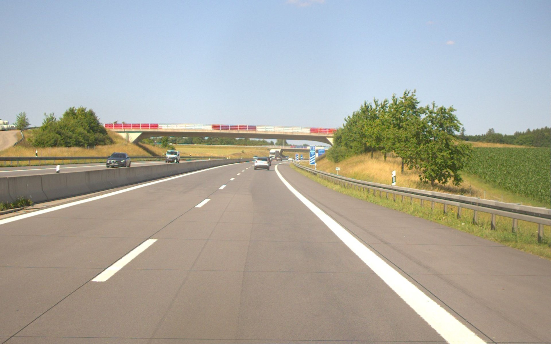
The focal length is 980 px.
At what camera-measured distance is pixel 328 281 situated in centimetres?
1234

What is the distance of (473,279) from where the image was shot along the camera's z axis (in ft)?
41.7

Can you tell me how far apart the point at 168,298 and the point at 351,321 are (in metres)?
2.31

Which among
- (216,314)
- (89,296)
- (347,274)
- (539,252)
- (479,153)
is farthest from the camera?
(479,153)

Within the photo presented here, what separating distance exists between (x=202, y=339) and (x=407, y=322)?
210 centimetres

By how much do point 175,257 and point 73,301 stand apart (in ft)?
14.8

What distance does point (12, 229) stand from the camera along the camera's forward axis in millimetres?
18884

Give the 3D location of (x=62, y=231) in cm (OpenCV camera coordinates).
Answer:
(-398, 119, 1858)

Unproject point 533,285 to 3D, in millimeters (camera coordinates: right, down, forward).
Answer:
(3193, 1438, 12101)

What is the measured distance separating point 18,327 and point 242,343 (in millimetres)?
2071

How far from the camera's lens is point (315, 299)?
10494mm

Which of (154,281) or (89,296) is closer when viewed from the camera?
(89,296)

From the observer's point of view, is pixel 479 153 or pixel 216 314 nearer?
pixel 216 314

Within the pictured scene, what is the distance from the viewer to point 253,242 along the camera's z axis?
1772cm

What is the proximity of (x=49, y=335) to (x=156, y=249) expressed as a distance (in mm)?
7604

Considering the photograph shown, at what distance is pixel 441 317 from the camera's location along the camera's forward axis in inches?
388

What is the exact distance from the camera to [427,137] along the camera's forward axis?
3013 inches

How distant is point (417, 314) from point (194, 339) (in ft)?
8.53

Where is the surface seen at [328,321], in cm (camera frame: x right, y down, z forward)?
(51, 142, 920)

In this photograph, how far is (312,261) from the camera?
14338 mm

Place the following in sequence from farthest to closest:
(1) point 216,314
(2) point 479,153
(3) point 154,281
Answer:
1. (2) point 479,153
2. (3) point 154,281
3. (1) point 216,314

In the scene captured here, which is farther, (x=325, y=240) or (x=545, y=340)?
(x=325, y=240)

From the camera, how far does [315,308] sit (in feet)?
32.7
